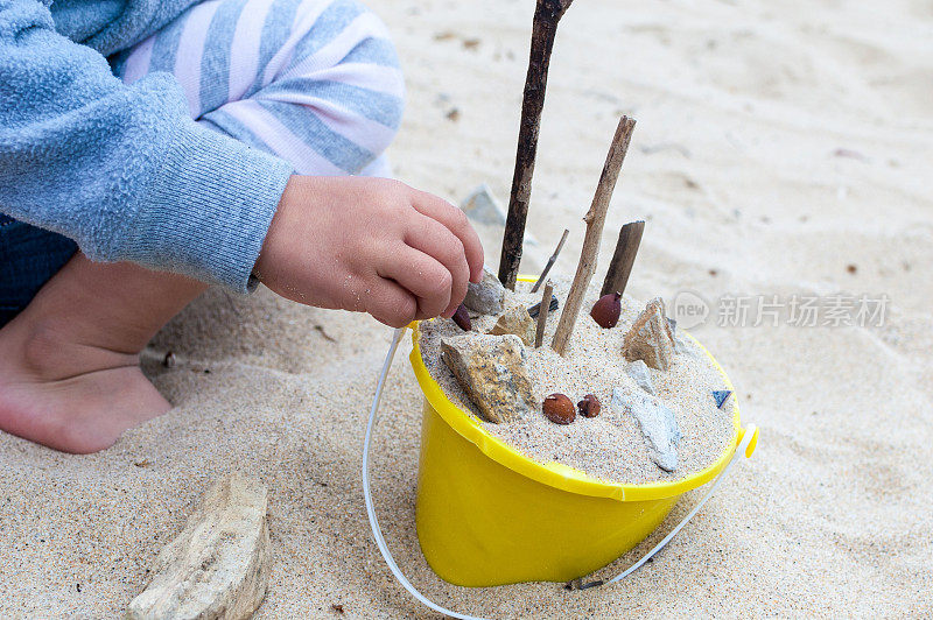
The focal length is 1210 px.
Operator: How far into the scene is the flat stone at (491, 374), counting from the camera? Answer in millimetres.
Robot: 535
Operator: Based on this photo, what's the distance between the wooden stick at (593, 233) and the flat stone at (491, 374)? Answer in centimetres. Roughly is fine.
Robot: 8
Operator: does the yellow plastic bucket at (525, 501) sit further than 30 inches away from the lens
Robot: no
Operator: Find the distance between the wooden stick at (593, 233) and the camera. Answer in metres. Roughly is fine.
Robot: 0.56
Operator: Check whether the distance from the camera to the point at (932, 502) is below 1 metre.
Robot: yes
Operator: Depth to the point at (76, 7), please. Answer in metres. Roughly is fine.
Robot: 0.62
